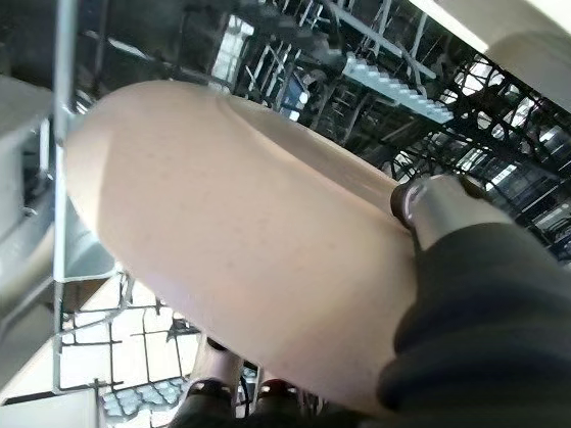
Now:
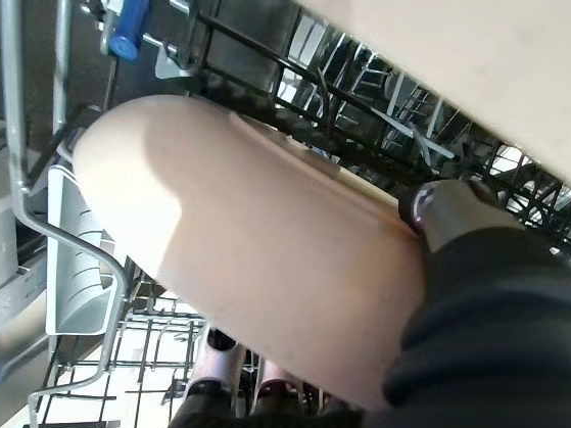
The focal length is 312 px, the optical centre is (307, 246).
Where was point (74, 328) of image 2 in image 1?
[80, 272]
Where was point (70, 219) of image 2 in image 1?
hidden
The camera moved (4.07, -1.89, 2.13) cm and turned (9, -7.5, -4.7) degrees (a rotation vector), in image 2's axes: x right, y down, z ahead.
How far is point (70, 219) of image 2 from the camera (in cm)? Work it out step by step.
Match in image 1: hidden, so can't triangulate
Depth by eye: about 21.4 cm
